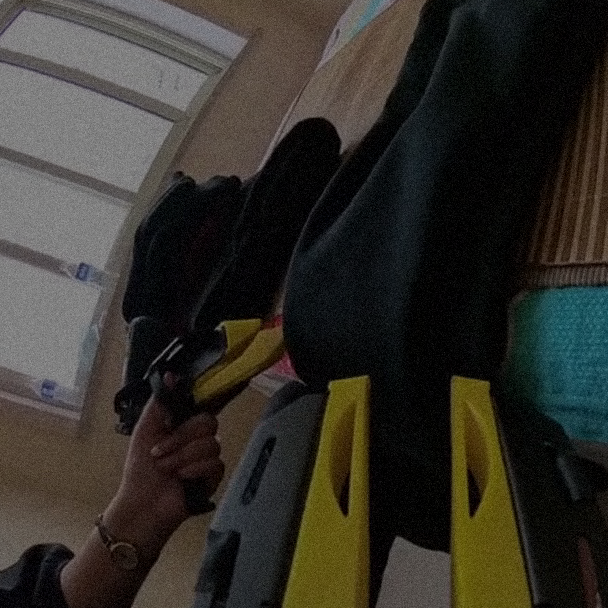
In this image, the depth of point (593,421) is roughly 0.12m.
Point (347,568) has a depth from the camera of 0.06m.
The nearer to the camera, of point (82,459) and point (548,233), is point (548,233).
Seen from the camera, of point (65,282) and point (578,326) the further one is point (65,282).
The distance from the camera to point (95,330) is 1.33m.
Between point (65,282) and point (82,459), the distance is 0.63m.
